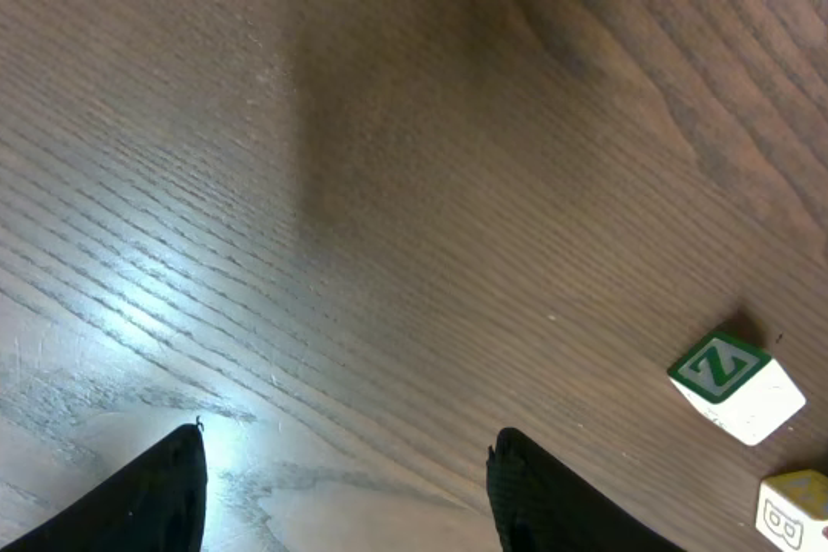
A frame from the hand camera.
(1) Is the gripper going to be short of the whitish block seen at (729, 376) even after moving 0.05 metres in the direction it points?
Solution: Yes
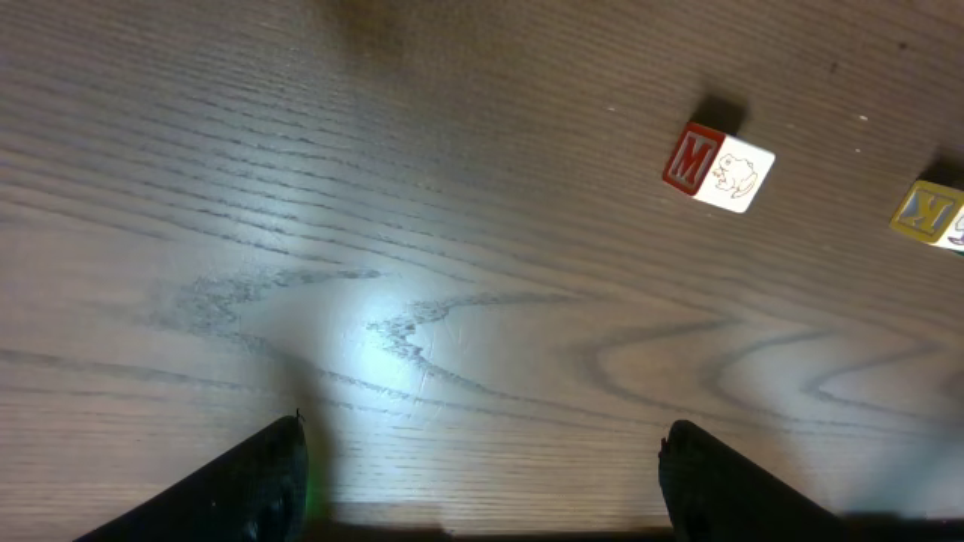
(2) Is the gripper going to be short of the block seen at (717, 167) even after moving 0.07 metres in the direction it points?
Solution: Yes
